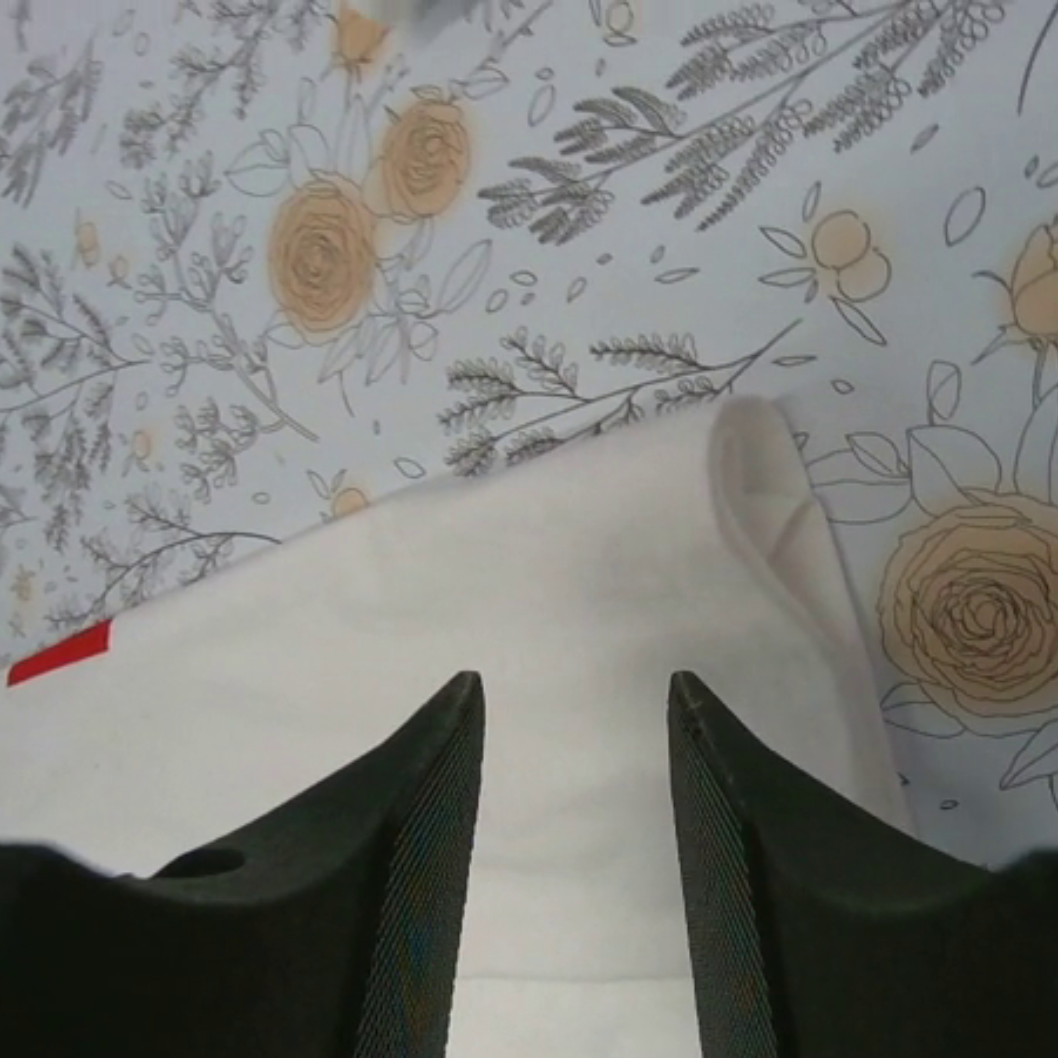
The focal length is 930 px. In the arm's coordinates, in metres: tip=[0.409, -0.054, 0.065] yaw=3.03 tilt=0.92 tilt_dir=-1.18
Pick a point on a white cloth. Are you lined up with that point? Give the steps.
White cloth: at (646, 552)
Going straight down, the gripper lands at: (695, 650)
Error right in the picture: about -0.009 m
Error up in the picture: about 0.020 m
Picture right, in the arm's axes = (cos(yaw), sin(yaw)) = (cos(3.03), sin(3.03)) = (-0.994, 0.111)
Picture up, in the arm's axes = (-sin(yaw), cos(yaw)) = (-0.111, -0.994)
Move = error right * picture right + error up * picture up = -0.009 * (-0.994, 0.111) + 0.020 * (-0.111, -0.994) = (0.007, -0.021) m
Goal = tip + move = (0.409, -0.054) + (0.007, -0.021) = (0.416, -0.075) m
Distance to move = sqrt(0.007^2 + (-0.021)^2) = 0.022 m
Lined up (within 0.02 m)? 0.022 >= 0.02, so no
